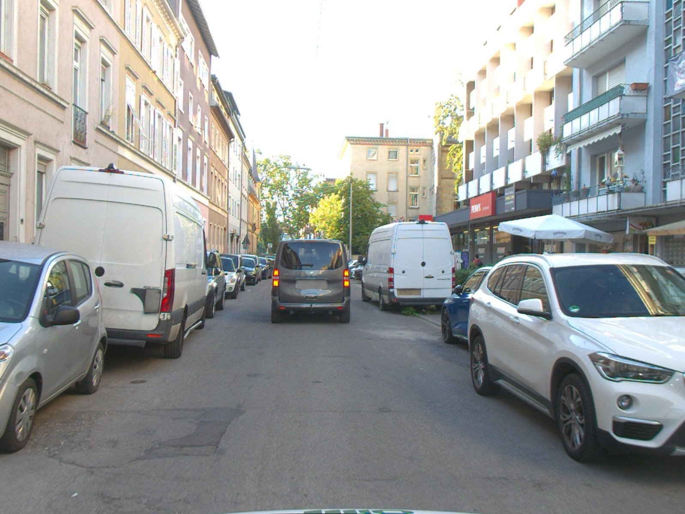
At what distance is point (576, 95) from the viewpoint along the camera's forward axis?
1070 inches

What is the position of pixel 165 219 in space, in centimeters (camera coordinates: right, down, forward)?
(-241, -48, 934)

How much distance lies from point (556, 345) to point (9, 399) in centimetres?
450

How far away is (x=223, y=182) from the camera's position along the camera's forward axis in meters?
53.4

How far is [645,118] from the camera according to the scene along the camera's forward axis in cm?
2158

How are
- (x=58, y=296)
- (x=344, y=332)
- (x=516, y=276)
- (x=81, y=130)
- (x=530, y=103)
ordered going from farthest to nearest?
1. (x=530, y=103)
2. (x=81, y=130)
3. (x=344, y=332)
4. (x=516, y=276)
5. (x=58, y=296)

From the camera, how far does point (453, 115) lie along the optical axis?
2933 inches

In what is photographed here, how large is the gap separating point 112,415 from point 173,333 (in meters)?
2.74

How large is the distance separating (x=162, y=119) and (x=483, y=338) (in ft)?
79.6

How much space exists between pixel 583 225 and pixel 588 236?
483 mm

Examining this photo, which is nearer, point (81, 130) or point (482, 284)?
point (482, 284)

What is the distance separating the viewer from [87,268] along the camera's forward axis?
779 centimetres

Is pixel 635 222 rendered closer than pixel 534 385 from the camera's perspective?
No

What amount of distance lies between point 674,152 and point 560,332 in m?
17.0

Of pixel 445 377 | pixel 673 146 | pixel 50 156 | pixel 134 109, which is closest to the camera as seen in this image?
pixel 445 377

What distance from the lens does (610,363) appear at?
17.4 feet

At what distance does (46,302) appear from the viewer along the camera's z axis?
21.0 feet

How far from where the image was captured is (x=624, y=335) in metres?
5.45

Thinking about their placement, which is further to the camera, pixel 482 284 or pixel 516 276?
pixel 482 284

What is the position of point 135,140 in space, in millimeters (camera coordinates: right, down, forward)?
(-7418, -3989, 24546)

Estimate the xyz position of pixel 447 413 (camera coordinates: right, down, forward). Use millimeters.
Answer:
(1077, 1535, 7159)

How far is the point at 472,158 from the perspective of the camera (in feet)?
211

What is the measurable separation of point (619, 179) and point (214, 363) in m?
15.9
